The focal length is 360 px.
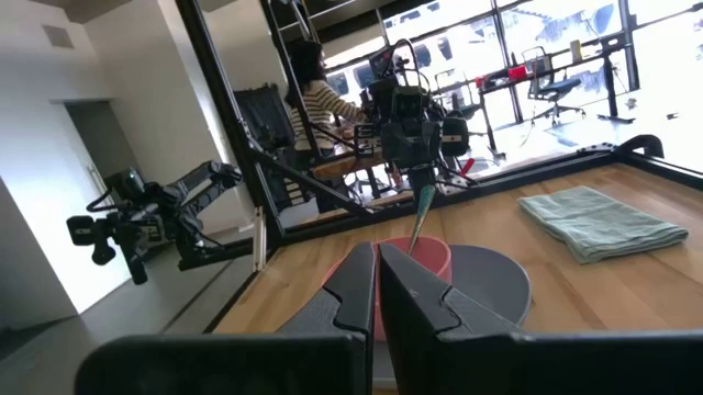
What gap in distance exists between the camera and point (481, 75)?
4416mm

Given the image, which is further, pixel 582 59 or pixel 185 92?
pixel 185 92

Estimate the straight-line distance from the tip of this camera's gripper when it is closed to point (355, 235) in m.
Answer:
0.66

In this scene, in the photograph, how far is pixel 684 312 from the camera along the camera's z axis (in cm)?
30.7

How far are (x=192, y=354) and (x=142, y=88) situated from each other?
5184 mm

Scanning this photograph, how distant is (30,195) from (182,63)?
6.855 ft

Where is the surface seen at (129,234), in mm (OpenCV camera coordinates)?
(-369, 64, 594)

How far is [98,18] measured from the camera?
417.3 cm

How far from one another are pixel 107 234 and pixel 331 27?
15.822 feet

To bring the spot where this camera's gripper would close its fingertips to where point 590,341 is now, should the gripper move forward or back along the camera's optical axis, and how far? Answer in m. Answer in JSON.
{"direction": "back", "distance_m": 0.074}

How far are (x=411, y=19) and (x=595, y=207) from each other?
4.64 metres

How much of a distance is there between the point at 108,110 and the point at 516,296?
531.9cm

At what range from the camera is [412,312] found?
0.226 feet

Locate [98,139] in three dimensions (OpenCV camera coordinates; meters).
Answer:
(-2.999, -0.669, 4.227)

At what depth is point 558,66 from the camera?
382.4 cm

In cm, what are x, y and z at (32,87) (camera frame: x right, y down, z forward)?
(-317.2, -108.8, 353.8)

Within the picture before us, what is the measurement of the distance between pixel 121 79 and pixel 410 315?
5328mm

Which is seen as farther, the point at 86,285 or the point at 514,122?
the point at 514,122

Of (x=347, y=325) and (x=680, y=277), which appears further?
(x=680, y=277)

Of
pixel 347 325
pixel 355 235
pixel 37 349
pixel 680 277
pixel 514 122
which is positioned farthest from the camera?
pixel 514 122

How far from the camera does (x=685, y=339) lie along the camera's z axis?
34 mm

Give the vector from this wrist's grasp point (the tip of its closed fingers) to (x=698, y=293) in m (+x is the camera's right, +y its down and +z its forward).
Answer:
(0.306, 0.070, 0.212)

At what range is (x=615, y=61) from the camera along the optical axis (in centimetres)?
376.4

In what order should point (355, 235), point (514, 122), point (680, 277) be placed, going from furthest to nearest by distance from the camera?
point (514, 122)
point (355, 235)
point (680, 277)

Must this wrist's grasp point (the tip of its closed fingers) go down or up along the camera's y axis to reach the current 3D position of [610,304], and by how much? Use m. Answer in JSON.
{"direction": "down", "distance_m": 0.087}

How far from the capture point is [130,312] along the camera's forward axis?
3117 millimetres

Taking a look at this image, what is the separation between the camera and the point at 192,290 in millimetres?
3135
